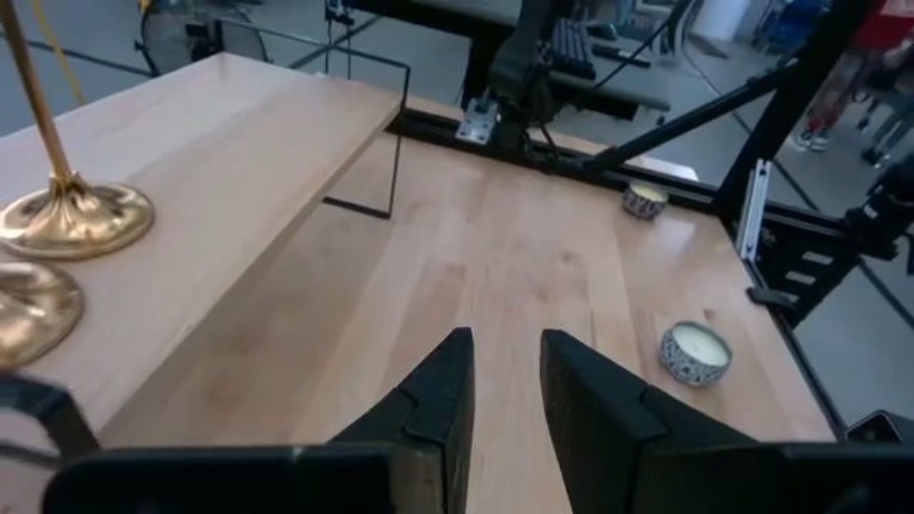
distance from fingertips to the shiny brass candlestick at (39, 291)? 8.5 inches.
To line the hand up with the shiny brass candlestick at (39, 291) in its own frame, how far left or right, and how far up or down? 7.7 inches left and 1.0 inches down.
